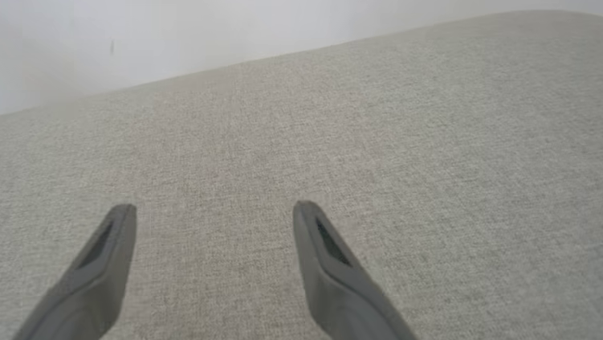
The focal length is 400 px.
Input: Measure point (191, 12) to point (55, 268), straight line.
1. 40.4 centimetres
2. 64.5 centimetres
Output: 1. 40.4 centimetres
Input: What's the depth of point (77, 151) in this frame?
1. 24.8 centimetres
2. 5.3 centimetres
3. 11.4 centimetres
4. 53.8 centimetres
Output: 1. 24.8 centimetres
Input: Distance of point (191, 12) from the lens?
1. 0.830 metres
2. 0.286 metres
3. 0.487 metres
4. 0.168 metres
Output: 3. 0.487 metres
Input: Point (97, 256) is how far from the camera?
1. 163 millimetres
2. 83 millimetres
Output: 2. 83 millimetres
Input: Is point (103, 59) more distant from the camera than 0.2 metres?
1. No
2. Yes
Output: 2. Yes
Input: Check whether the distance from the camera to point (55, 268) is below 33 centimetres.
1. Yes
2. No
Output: 1. Yes
